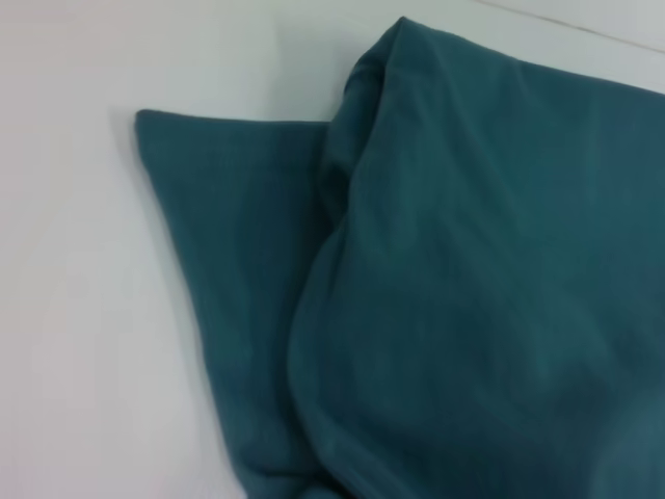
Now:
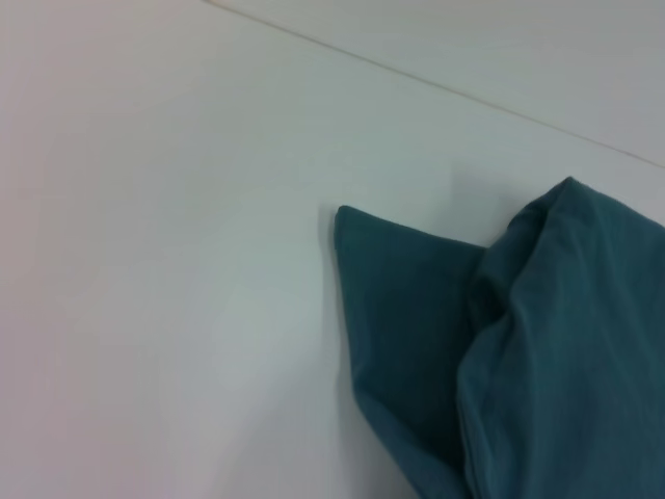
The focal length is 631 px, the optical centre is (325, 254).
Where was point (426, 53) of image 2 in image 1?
out of view
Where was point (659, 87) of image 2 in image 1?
out of view
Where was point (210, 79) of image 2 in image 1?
out of view
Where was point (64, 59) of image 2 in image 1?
out of view
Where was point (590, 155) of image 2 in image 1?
out of view
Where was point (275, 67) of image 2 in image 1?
out of view
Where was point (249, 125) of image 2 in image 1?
out of view
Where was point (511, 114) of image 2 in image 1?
out of view
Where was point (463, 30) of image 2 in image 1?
out of view
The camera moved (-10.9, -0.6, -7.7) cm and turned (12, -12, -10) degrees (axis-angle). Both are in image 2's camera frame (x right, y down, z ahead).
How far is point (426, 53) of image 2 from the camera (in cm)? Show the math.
In image 1: out of view, so can't triangulate
Estimated depth ≈ 39.7 cm
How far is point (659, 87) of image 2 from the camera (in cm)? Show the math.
In image 1: out of view, so can't triangulate
Estimated depth ≈ 47.5 cm
